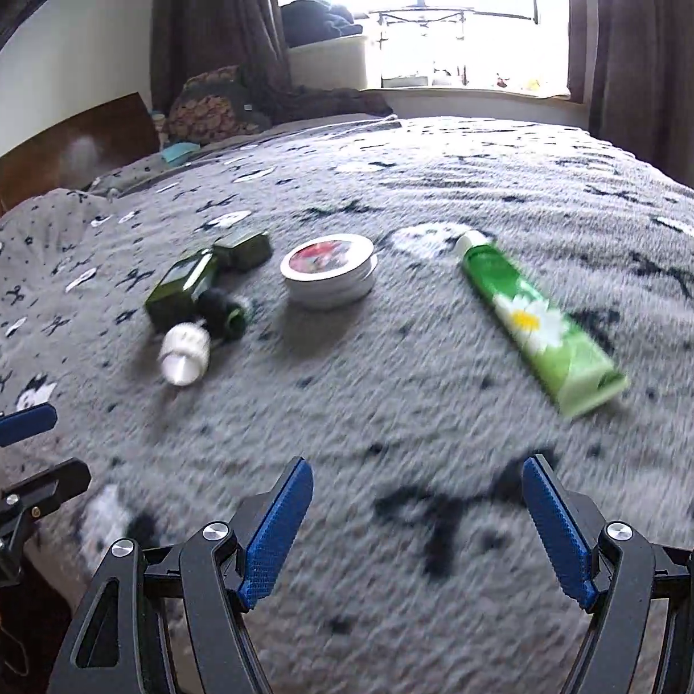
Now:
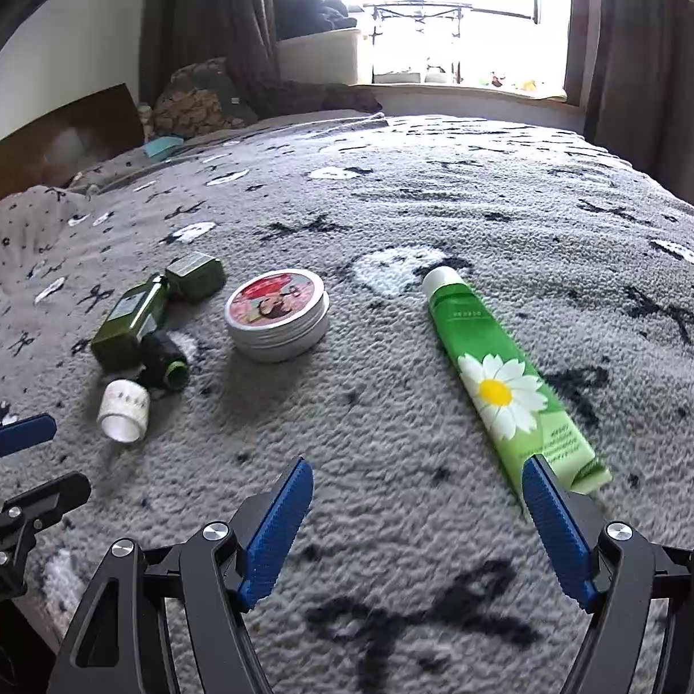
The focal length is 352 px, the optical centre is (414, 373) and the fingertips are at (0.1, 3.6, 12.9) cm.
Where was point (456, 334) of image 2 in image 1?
[489, 279]
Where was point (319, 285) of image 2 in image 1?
[367, 245]
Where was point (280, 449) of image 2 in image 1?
[341, 372]
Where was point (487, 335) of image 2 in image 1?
[515, 280]
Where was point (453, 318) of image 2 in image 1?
[485, 268]
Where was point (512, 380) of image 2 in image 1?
[539, 313]
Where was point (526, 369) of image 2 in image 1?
[550, 306]
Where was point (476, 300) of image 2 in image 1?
[502, 258]
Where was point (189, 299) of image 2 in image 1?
[238, 269]
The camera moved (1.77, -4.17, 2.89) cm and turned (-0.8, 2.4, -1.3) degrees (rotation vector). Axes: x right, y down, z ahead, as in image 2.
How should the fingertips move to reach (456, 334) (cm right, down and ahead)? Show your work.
Same point in image 1: (489, 279)
Lens distortion: small
Without the rotation = (489, 279) rotated by (0.8, -2.4, 1.3) degrees = (476, 276)
Disparity in y = 276 - 334 = -58 px
Pixels from centre = 276 - 373 = -97 px
Depth = (focal length × move down - pixels from centre × move ahead) / disparity = (352 × (-4.17) - (-97) × 2.89) / (-58) = (-1467.84 - (-280.33)) / (-58) = -1187.51 / (-58) = 20.5 cm
Right of the camera = (x - centre x) × depth / focal length = (456 - 414) × 20.5 / 352 = 2.4 cm
Down from the camera = (y - centre y) × depth / focal length = (334 - 373) × 20.5 / 352 = -2.3 cm
From the fingertips = (right, down, depth) - fingertips = (2.4, -2.3, 20.5) - (0.1, 3.6, 12.9) = (2.3, -5.9, 7.6) cm
Would the fingertips close on that exact spot? no
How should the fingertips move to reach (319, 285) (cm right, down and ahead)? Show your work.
Same point in image 1: (367, 245)
Lens distortion: too large to triangulate
Depth ≈ 21.1 cm
Right of the camera ≈ -6.0 cm
Down from the camera ≈ -5.5 cm
From the fingertips = (right, down, depth) - fingertips = (-6.0, -5.5, 21.1) - (0.1, 3.6, 12.9) = (-6.1, -9.1, 8.2) cm
Would the fingertips close on that exact spot? no
